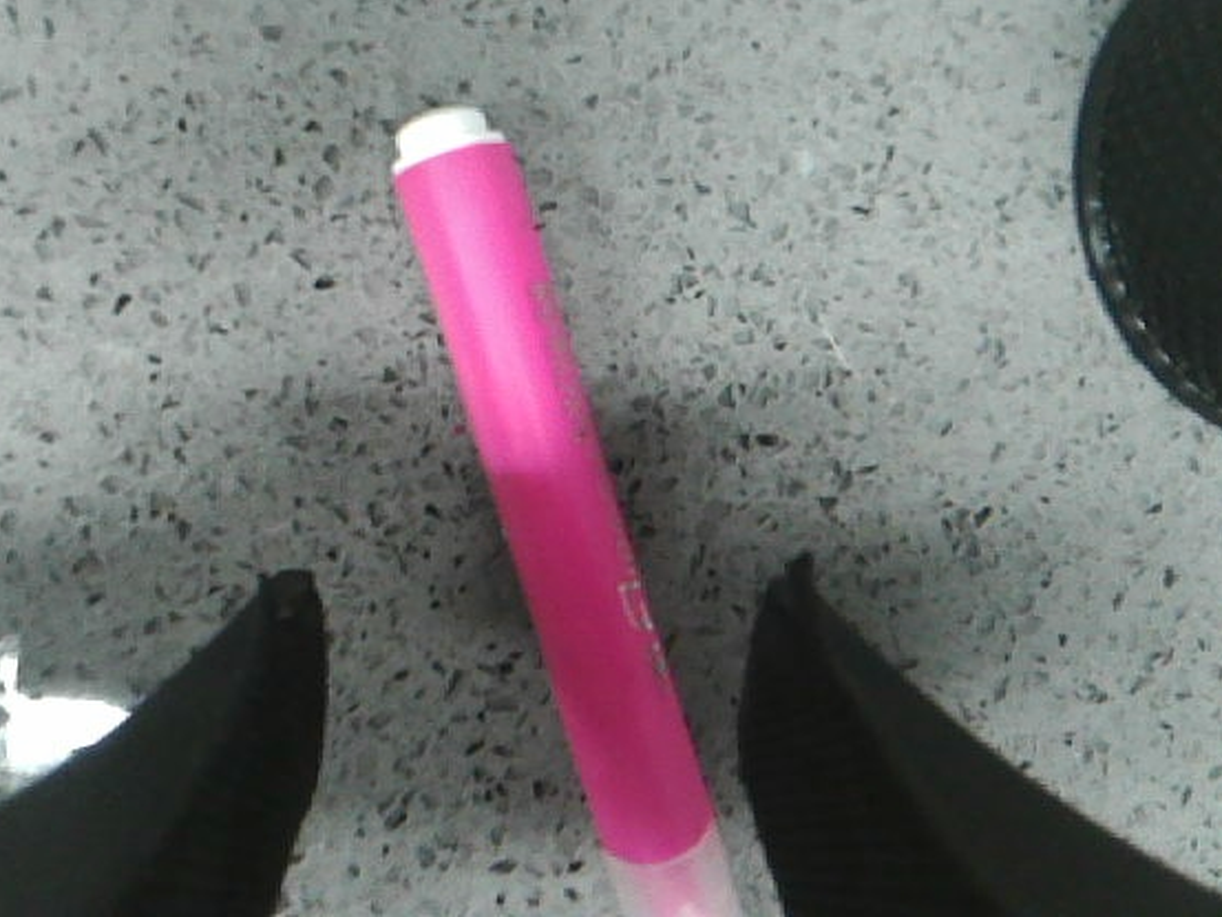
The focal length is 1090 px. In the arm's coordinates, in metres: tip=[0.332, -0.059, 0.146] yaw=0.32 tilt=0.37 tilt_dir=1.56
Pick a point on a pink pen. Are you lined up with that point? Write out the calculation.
Pink pen: at (560, 520)
Where the gripper would land: (518, 601)
Gap right in the image ≈ 0.005 m
Gap up in the image ≈ 0.011 m
Image right, in the arm's axes = (cos(yaw), sin(yaw)) = (cos(0.32), sin(0.32)) = (0.949, 0.315)
Image up, in the arm's axes = (-sin(yaw), cos(yaw)) = (-0.315, 0.949)
Move = gap right × image right + gap up × image up = 0.005 × (0.949, 0.315) + 0.011 × (-0.315, 0.949) = (0.001, 0.012) m
New position = tip + move = (0.332, -0.059) + (0.001, 0.012) = (0.333, -0.047) m
Length of the move = √(0.001² + 0.012²) = 0.012 m
Lined up (within 0.02 m)? 0.012 < 0.02, so yes
